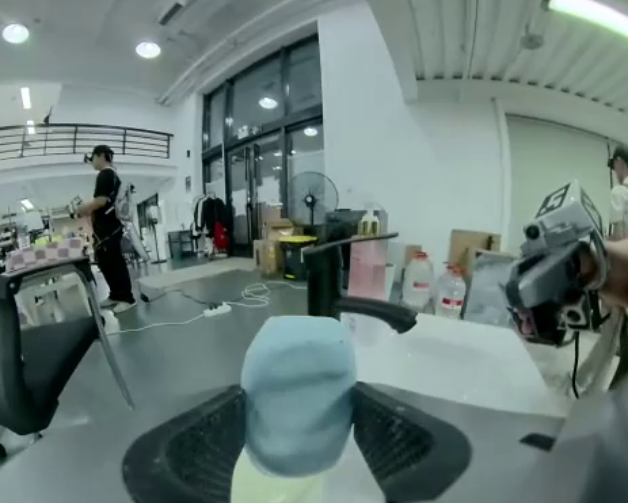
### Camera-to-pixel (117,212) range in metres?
1.38

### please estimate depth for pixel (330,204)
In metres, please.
3.09

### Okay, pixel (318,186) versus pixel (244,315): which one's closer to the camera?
pixel (244,315)

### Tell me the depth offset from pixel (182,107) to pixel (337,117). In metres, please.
-1.65

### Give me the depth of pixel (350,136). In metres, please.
2.83

